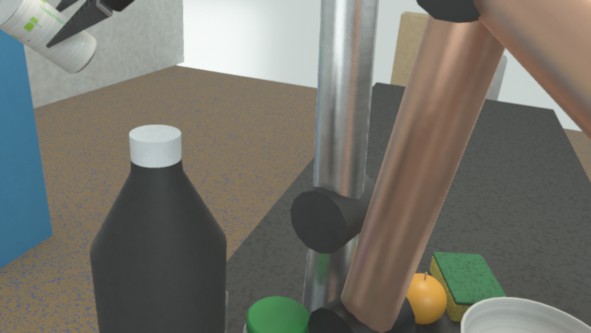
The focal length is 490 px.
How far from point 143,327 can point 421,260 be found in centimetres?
52.7

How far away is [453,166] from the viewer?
1.070 feet

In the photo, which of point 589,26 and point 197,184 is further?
point 197,184

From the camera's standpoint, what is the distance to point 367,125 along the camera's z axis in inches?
17.43

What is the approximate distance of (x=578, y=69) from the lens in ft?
0.60

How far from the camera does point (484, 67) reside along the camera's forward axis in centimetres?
28.6

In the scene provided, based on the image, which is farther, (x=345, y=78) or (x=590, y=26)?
(x=345, y=78)

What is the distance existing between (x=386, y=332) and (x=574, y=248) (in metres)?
0.55

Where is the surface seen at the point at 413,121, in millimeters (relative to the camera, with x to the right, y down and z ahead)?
(76, -29, 313)

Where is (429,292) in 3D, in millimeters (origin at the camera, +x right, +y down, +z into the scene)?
(162, 151, 587)

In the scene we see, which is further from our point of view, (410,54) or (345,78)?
(410,54)

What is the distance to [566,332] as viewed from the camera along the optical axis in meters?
0.56

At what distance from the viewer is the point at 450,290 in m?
0.63

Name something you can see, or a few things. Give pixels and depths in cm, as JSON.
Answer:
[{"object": "sponge", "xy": [464, 281], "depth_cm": 64.7}]

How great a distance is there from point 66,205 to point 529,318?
2487 mm

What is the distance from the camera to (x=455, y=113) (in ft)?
0.98

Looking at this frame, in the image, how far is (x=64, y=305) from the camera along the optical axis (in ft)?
6.21

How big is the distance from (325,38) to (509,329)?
1.375ft
